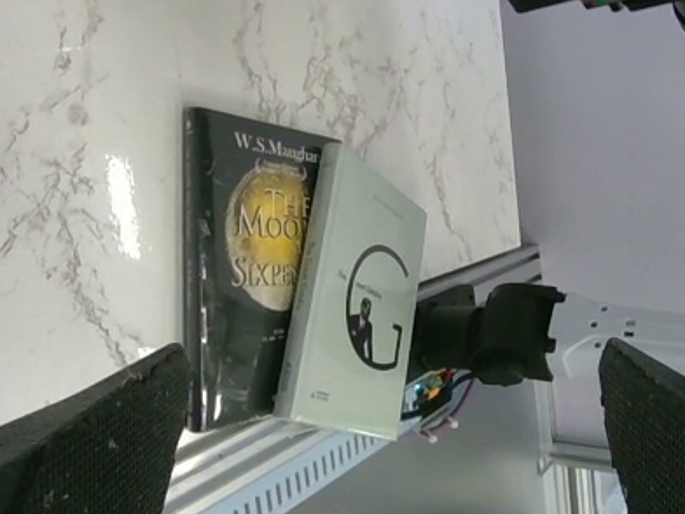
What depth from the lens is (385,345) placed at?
589mm

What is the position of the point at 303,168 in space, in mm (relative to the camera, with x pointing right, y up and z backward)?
(-30, 69, -539)

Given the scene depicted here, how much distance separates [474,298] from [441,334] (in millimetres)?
143

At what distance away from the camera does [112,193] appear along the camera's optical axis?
434 millimetres

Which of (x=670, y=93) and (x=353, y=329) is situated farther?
(x=670, y=93)

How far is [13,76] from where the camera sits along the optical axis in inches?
15.32

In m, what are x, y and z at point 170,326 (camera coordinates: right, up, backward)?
(-0.114, -0.046, -0.465)

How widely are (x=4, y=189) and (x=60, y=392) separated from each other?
4.66 inches

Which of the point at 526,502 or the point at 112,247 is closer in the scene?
the point at 112,247

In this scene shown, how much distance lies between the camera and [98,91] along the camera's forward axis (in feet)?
1.403

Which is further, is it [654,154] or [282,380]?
[654,154]

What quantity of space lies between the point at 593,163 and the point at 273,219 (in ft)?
1.693

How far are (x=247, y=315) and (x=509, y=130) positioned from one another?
513 mm

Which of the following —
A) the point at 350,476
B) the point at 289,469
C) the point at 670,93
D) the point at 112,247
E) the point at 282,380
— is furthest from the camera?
the point at 670,93

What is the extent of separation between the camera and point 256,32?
0.530 metres

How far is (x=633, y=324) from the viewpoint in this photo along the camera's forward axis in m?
0.545

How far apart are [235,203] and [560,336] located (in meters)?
0.293

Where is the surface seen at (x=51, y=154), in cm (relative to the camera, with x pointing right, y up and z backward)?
(-16.6, 5.8, -40.5)

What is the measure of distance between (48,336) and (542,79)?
27.44 inches

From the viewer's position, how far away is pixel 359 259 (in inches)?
22.02

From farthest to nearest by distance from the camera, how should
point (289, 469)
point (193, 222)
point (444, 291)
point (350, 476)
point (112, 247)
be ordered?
point (444, 291) > point (350, 476) > point (289, 469) > point (193, 222) > point (112, 247)

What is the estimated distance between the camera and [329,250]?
530mm

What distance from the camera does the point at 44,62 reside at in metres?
0.402
